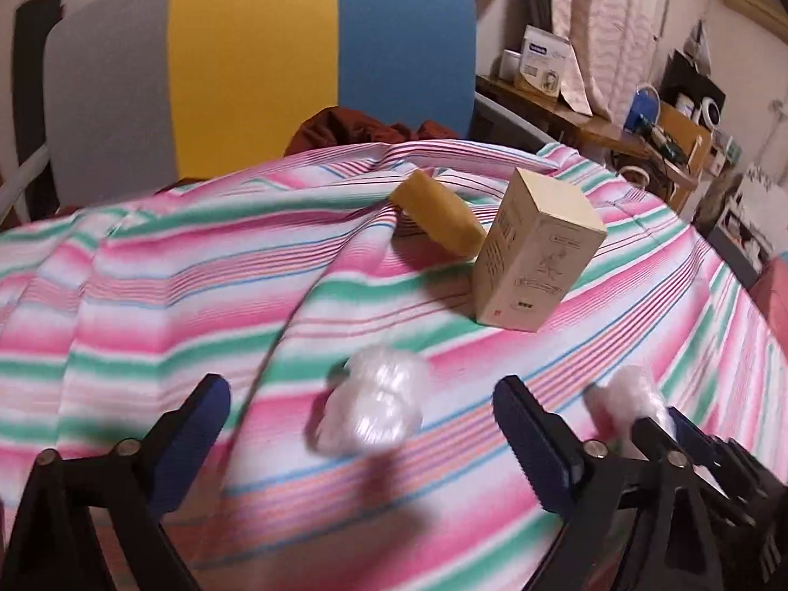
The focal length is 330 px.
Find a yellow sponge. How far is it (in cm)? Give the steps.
Pixel: (430, 204)
Edge pixels: (405, 180), (479, 249)
Size in the image = sqrt((479 - 405)**2 + (249 - 180)**2) = 101 px
Real size ~ 7.4 cm
Distance = focal length * real size / size in the image = 330 * 7.4 / 101 = 24.2 cm
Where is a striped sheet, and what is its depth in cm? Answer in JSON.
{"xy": [81, 326], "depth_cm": 15.8}
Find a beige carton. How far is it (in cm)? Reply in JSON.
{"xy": [545, 236], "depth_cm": 15.7}
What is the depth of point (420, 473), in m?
0.142
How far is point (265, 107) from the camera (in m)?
0.627
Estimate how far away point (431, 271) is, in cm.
24.3
